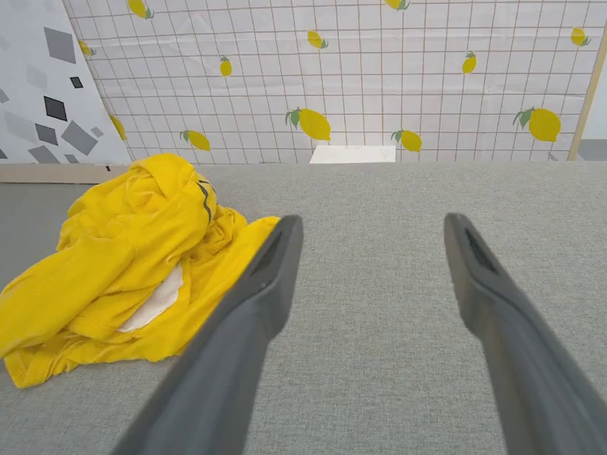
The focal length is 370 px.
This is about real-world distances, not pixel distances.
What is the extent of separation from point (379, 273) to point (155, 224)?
0.548 feet

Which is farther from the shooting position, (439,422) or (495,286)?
(439,422)

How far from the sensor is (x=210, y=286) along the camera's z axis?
28.6 cm

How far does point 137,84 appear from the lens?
982 millimetres

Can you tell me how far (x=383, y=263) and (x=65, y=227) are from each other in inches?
11.75

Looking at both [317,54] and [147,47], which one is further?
[147,47]

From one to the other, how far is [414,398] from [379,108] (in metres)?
0.78

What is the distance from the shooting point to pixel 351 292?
0.28m

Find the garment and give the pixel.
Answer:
[115,288]

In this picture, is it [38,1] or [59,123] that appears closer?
[38,1]

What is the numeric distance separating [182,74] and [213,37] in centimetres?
13.4

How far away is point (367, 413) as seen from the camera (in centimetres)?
21.3

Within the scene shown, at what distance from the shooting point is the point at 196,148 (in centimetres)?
107.3

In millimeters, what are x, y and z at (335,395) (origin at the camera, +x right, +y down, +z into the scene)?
(20, 101, 225)

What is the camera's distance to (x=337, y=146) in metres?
0.97

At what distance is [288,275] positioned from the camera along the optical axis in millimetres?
92

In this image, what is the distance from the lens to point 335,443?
0.678 feet

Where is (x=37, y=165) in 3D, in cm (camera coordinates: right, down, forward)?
(-83.2, -19.9, 124.4)
